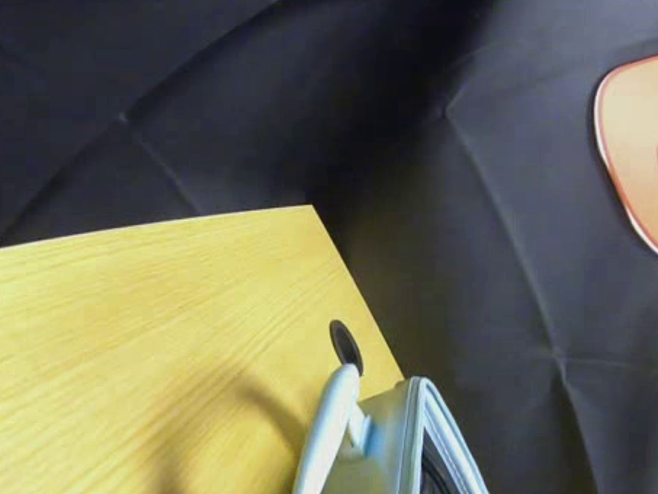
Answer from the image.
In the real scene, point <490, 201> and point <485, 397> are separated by 25.3cm, point to point.
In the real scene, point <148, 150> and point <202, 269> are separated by 35.1cm, point to point.
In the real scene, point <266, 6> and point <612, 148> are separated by 40.4cm, point to point.
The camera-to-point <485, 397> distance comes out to 49.4cm.
